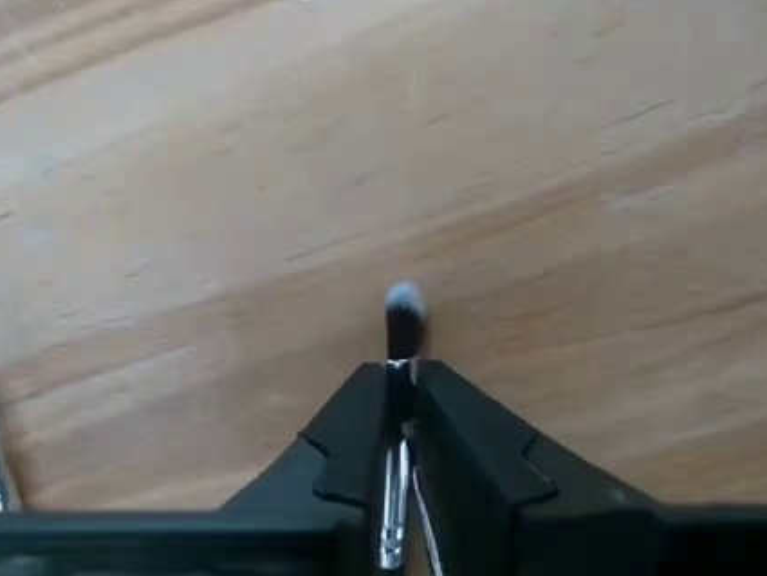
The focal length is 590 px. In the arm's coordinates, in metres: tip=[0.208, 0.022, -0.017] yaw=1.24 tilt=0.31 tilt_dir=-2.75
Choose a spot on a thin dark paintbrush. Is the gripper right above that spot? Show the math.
Thin dark paintbrush: at (399, 324)
Spot straight below the gripper: (411, 374)
Error right in the image ≈ -0.003 m
Error up in the image ≈ 0.011 m
Image right, in the arm's axes = (cos(yaw), sin(yaw)) = (cos(1.24), sin(1.24)) = (0.325, 0.946)
Image up, in the arm's axes = (-sin(yaw), cos(yaw)) = (-0.946, 0.325)
Move = error right · image right + error up · image up = -0.003 · (0.325, 0.946) + 0.011 · (-0.946, 0.325) = (-0.011, 0.001) m
Goal = tip + move = (0.208, 0.022) + (-0.011, 0.001) = (0.197, 0.023) m
Length of the move = √((-0.011)² + 0.001²) = 0.011 m
Lined up (within 0.02 m)? 0.011 < 0.02, so yes
